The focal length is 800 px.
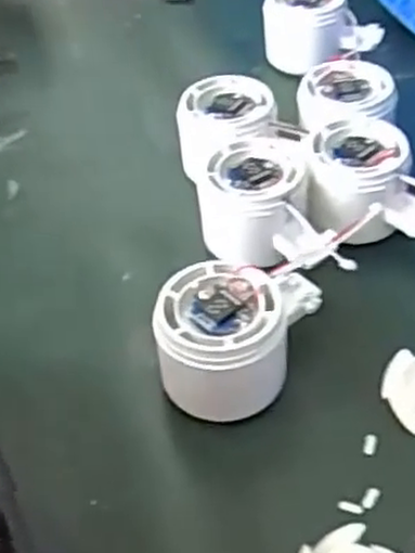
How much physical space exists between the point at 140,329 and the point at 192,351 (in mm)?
75

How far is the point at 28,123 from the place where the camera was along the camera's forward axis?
0.560 m

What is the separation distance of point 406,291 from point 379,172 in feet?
0.214

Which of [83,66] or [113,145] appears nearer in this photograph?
[113,145]

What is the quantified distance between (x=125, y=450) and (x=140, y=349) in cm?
5.4

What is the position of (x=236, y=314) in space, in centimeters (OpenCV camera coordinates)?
(1.3, 1.7, 35.6)

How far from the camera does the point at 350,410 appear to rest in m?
0.378

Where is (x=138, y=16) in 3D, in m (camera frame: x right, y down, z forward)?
(-0.058, -0.218, 0.662)

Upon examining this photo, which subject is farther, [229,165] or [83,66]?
[83,66]

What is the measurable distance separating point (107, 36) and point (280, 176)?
0.292 metres

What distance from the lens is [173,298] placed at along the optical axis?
1.198 ft

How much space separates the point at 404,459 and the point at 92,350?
16.1 centimetres

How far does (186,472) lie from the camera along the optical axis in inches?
14.42

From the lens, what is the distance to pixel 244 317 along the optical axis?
0.355 metres

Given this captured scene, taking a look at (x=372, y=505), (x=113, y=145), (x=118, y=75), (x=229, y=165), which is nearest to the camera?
(x=372, y=505)

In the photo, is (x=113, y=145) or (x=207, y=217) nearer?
(x=207, y=217)

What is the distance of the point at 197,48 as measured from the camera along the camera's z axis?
24.05 inches

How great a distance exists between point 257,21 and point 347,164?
0.213 metres

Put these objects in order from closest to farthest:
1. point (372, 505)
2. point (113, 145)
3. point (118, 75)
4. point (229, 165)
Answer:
point (372, 505) → point (229, 165) → point (113, 145) → point (118, 75)

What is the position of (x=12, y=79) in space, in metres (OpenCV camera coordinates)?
(-0.144, -0.146, 0.593)

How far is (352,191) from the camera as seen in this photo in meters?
0.417

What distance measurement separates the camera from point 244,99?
47.4 centimetres

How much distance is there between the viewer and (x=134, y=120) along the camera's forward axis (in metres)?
0.561
